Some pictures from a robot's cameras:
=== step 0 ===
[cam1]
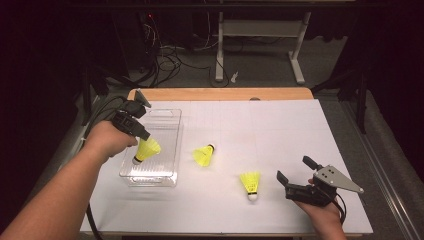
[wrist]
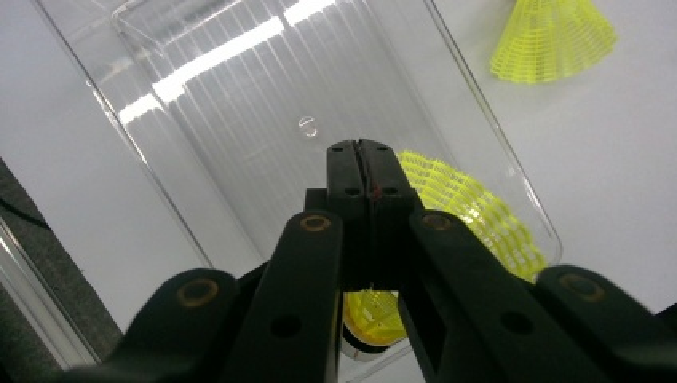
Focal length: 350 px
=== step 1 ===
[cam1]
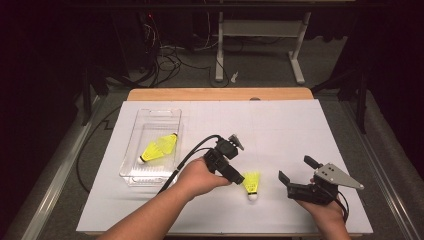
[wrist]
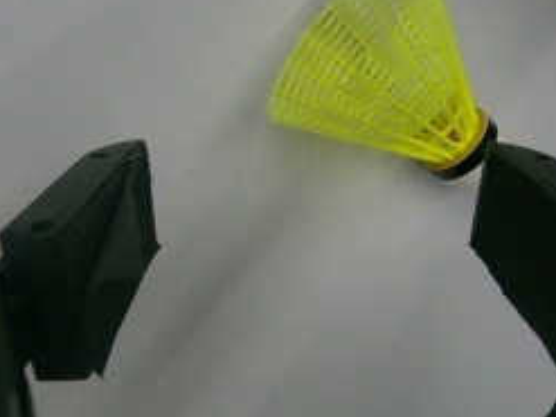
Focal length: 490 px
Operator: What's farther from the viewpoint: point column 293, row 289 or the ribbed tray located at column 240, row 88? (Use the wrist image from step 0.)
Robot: ribbed tray located at column 240, row 88
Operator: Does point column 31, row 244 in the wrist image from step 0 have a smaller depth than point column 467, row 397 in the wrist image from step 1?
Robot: nope
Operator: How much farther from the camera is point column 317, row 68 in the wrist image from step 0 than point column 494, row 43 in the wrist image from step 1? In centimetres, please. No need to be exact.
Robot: 5
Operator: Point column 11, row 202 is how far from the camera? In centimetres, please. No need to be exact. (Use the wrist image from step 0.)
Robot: 100
